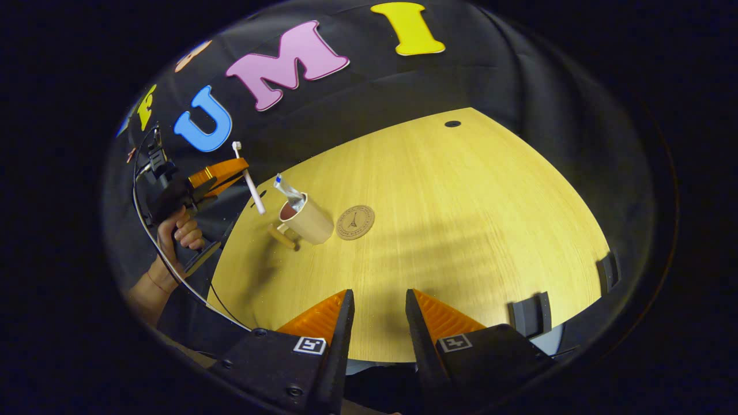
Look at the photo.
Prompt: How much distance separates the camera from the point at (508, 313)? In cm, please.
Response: 14.4 cm

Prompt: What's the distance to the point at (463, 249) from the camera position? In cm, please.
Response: 24.2 cm

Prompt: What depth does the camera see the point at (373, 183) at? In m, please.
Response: 0.454 m

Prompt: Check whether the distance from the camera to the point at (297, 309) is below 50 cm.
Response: Yes

